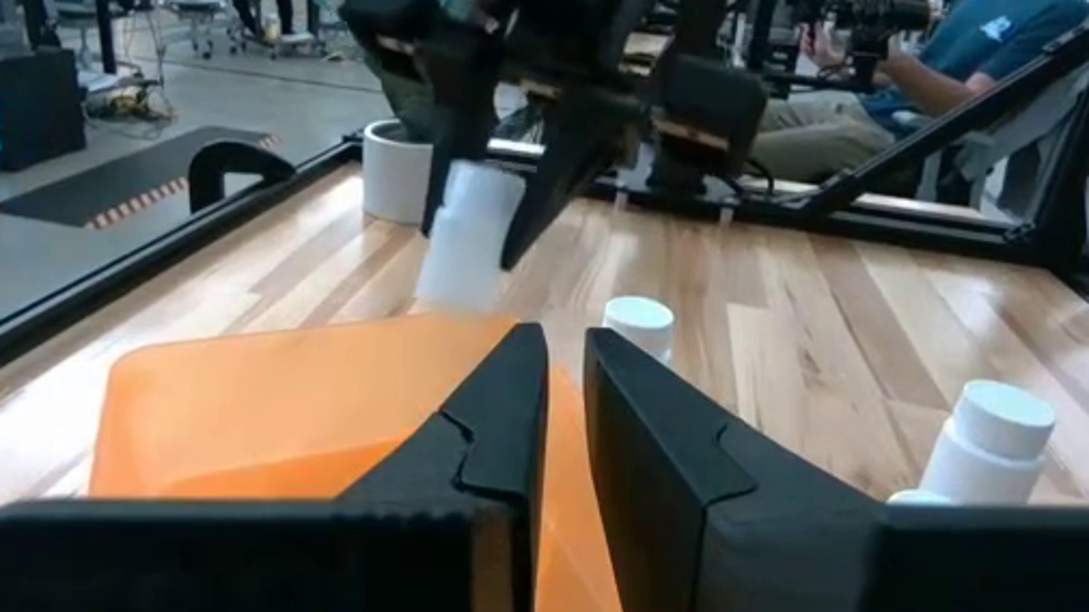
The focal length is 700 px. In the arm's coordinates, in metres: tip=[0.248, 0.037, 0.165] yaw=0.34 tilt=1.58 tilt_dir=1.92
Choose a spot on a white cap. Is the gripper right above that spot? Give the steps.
White cap: pixel (1003, 416)
Going straight down, the gripper lands: below the image
Error right in the image ≈ 0.210 m
Error up in the image ≈ 0.159 m
Image right, in the arm's axes = (cos(yaw), sin(yaw)) = (cos(0.34), sin(0.34)) = (0.943, 0.333)
Image up, in the arm's axes = (-sin(yaw), cos(yaw)) = (-0.333, 0.943)
Move = error right × image right + error up × image up = 0.210 × (0.943, 0.333) + 0.159 × (-0.333, 0.943) = (0.145, 0.220) m
Target = tip + move = (0.248, 0.037) + (0.145, 0.220) = (0.393, 0.257) m
Distance to move = √(0.145² + 0.220²) = 0.263 m
Lined up (within 0.02 m)? 0.263 ≥ 0.02, so no
